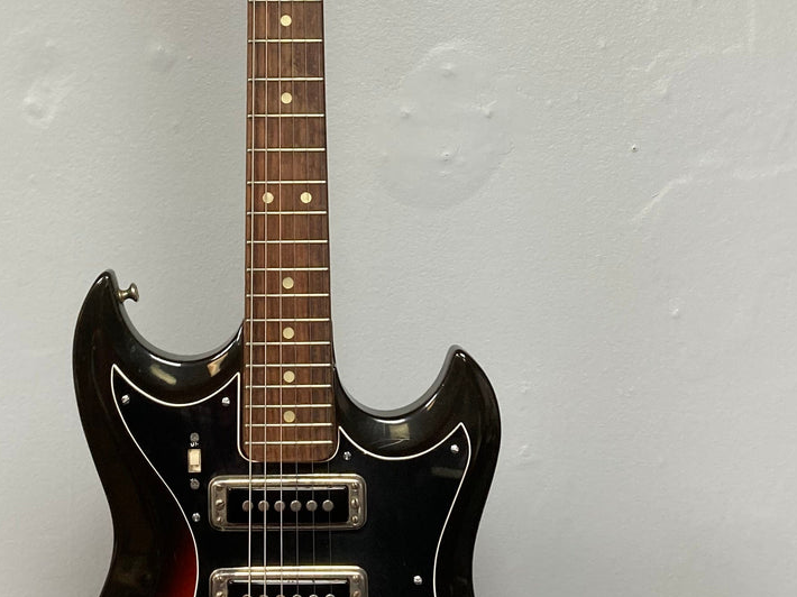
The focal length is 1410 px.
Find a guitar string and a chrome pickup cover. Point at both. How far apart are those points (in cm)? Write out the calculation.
Guitar string: pixel (274, 250), depth ≈ 81.0 cm
Chrome pickup cover: pixel (287, 593), depth ≈ 78.7 cm
Gap in the image plane ≈ 19.0 cm
Depth gap = 81.0 - 78.7 = 2.3 cm
Straight-line distance = sqrt(gap in the image plane^2 + depth gap^2) = sqrt(19.0^2 + 2.3^2) = 19.1 cm
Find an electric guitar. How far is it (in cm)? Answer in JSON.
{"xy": [283, 502], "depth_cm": 79.0}
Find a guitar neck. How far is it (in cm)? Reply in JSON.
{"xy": [287, 95], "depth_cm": 81.6}
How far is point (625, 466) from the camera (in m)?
0.948
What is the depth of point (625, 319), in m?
0.948
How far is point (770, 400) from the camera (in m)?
0.951
